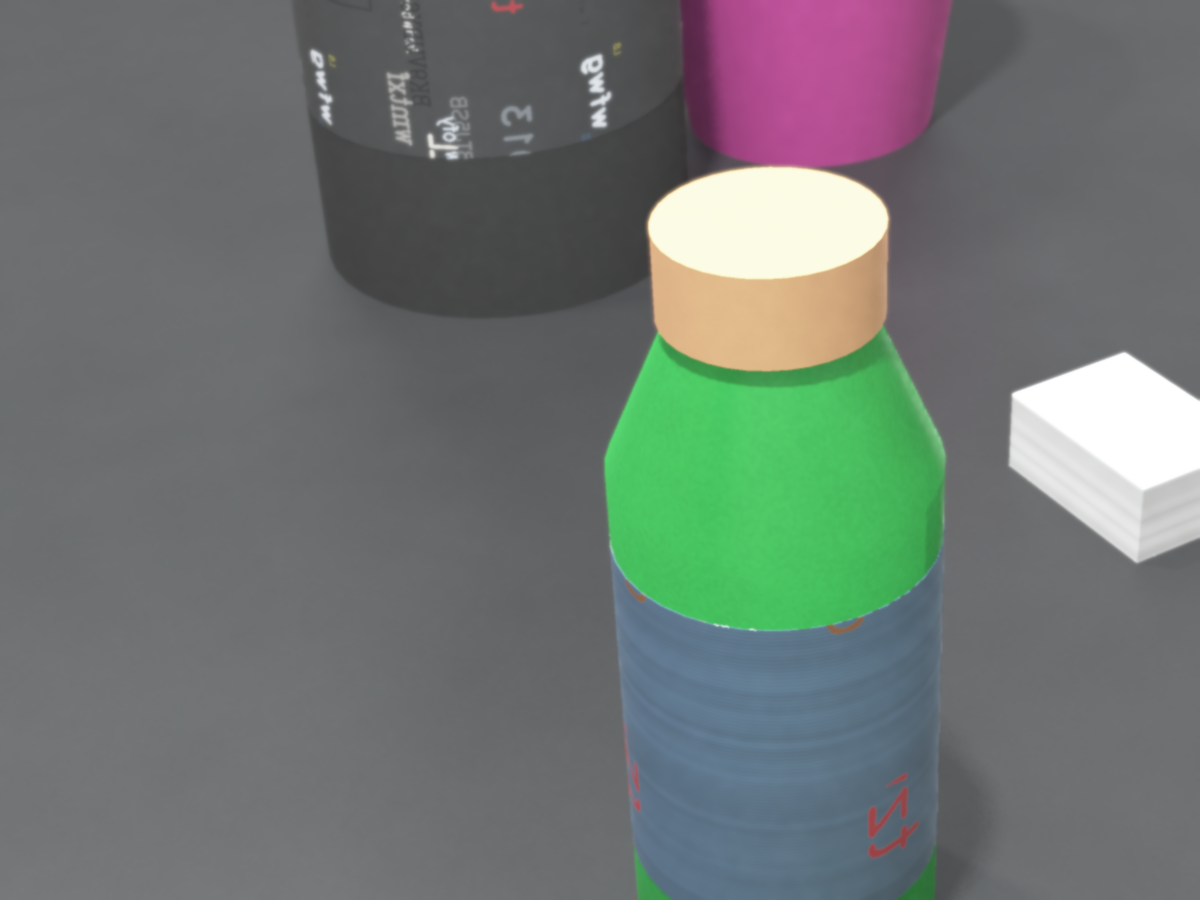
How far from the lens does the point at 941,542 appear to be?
11.68 inches

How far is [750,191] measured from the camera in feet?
0.93

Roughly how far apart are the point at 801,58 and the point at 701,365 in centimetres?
26.9

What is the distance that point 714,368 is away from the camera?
0.28 metres

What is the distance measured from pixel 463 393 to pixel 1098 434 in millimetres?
137

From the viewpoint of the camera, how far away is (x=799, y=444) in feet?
0.90

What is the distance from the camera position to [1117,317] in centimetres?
48.0

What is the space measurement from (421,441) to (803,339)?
19.7 cm

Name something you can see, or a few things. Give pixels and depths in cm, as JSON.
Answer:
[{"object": "block", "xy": [1114, 453], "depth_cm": 40.7}]

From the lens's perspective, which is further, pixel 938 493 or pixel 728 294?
pixel 938 493

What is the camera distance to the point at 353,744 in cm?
37.8

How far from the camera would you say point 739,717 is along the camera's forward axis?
29.3 centimetres

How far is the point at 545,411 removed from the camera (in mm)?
463

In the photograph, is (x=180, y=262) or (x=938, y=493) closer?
(x=938, y=493)

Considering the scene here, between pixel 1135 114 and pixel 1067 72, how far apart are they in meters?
0.03

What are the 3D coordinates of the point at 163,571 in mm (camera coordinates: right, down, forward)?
(-84, 23, 424)

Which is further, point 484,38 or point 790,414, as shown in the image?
point 484,38

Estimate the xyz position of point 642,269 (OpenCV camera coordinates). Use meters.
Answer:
(0.010, -0.042, 0.507)
